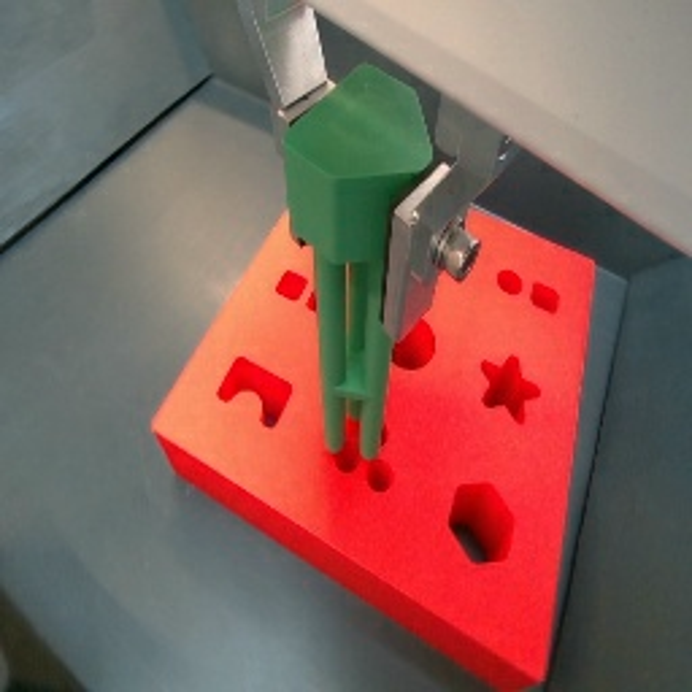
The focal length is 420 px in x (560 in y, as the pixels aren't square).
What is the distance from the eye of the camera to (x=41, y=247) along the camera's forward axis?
0.38 meters

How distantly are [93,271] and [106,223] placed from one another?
4.8 centimetres

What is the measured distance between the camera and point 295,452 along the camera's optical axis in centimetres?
24.1

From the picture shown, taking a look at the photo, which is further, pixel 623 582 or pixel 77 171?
pixel 77 171

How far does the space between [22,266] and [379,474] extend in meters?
0.35

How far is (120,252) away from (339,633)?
307mm

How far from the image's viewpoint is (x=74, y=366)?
0.33 m

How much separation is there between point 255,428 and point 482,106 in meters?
0.20

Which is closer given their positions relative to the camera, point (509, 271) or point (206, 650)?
point (206, 650)

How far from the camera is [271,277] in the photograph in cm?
30.2

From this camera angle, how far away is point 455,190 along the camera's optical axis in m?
0.11

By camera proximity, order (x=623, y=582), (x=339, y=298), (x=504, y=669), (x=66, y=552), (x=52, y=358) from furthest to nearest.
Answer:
(x=52, y=358), (x=66, y=552), (x=623, y=582), (x=504, y=669), (x=339, y=298)

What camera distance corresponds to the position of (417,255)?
11.2 centimetres

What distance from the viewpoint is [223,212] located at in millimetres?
408

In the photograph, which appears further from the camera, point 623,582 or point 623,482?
point 623,482

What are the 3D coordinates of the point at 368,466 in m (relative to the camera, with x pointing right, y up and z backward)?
(0.017, -0.051, -0.240)

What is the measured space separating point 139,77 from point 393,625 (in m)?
0.48

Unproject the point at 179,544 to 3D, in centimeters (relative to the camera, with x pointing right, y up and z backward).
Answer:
(-10.0, -9.5, -26.6)

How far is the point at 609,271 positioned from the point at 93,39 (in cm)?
54.0

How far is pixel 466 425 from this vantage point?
9.85 inches

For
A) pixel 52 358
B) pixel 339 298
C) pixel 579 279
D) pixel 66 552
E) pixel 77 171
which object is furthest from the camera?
pixel 77 171

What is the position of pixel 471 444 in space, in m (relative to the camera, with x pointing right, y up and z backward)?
(0.078, -0.043, -0.245)

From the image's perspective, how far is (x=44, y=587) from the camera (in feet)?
0.83
